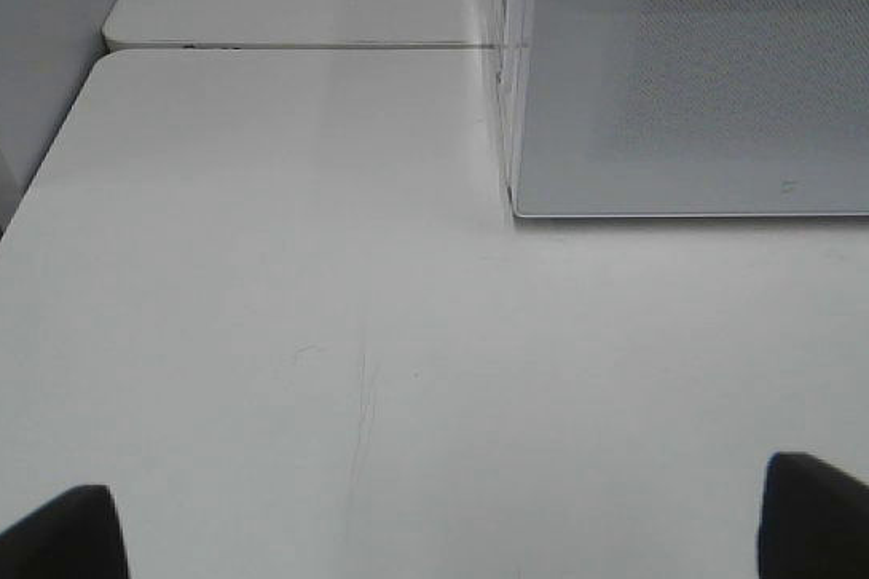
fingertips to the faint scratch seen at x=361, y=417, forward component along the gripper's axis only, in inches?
11.6
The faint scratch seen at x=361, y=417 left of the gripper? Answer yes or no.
yes
